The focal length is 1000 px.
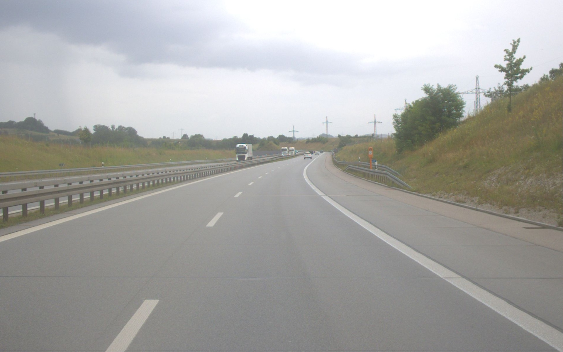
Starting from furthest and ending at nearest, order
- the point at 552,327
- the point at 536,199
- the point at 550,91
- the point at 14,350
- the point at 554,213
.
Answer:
the point at 550,91
the point at 536,199
the point at 554,213
the point at 552,327
the point at 14,350

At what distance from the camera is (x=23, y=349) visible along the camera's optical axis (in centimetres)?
797

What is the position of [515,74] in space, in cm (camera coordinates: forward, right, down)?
(6356, 1495, -612)

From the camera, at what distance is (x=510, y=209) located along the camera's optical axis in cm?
2841

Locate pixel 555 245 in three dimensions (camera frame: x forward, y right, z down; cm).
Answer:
(1819, 499, 132)

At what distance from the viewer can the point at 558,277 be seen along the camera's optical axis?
43.6 ft

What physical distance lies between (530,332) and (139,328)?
349cm

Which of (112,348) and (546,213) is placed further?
(546,213)

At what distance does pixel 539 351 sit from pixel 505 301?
2951mm

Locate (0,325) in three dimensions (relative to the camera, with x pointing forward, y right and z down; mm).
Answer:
(9169, -2551, 1387)

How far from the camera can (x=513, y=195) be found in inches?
1258

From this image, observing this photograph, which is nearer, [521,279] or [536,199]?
[521,279]

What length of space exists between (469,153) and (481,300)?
46611 millimetres

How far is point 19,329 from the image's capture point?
348 inches

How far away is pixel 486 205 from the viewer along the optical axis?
3076cm

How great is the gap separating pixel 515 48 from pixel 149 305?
56.5 meters

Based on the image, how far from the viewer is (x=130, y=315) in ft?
32.1

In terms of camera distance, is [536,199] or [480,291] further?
[536,199]

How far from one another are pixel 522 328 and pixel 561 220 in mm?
14982

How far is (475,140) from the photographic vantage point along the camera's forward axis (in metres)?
61.8

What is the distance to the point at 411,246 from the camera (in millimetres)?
17472

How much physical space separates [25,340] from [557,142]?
32039 millimetres

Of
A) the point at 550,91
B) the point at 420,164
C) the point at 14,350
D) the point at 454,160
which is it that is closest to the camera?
the point at 14,350
